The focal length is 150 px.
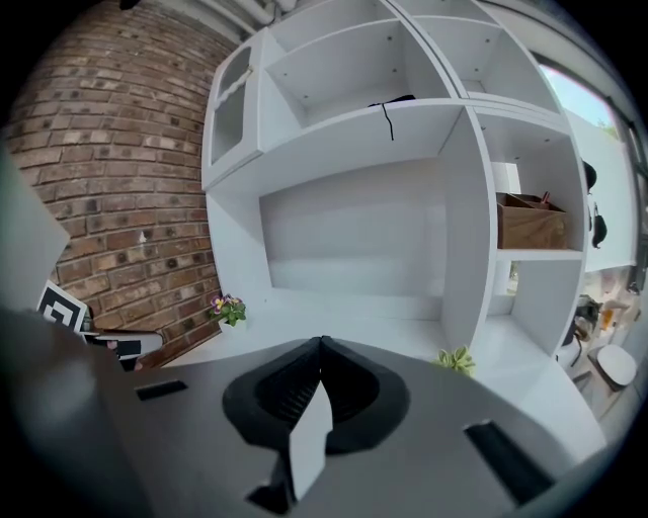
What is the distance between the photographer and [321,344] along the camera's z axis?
9.9 centimetres

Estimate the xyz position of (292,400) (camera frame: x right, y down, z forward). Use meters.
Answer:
(-0.019, 0.082, 0.071)

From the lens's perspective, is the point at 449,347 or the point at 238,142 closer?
the point at 449,347

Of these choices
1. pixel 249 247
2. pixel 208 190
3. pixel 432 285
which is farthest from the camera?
pixel 249 247

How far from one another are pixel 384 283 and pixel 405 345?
0.259 m

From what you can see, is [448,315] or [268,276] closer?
[448,315]

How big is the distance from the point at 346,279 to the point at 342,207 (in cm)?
28.9

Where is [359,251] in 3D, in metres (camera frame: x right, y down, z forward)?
(0.134, -0.037, 0.579)

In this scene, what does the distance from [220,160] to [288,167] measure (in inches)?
7.88

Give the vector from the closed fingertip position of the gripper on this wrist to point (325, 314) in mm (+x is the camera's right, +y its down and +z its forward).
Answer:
(9, 146, 446)

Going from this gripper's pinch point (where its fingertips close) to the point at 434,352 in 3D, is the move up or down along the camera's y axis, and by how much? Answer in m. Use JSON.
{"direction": "down", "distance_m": 0.169}

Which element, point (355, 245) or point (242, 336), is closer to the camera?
point (242, 336)

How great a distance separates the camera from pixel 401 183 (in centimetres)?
47.0

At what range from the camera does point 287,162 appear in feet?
1.153

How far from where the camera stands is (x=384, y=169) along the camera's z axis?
0.481 meters

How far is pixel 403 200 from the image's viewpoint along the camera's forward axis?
1.572 feet

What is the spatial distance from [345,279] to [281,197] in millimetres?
475

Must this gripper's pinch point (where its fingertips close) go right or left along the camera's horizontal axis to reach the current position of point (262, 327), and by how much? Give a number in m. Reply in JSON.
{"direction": "left", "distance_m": 0.210}

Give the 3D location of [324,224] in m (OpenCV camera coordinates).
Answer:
(-0.002, -0.151, 0.614)

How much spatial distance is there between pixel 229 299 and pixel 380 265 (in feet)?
1.736

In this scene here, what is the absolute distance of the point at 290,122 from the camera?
0.363 meters

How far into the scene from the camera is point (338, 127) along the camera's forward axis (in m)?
0.231

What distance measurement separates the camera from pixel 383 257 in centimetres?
54.7

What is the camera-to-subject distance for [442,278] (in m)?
0.469

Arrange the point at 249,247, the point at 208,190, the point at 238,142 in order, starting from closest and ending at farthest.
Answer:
the point at 238,142, the point at 208,190, the point at 249,247

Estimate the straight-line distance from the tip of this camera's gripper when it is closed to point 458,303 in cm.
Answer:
35.6

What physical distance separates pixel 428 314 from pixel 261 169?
65.9 centimetres
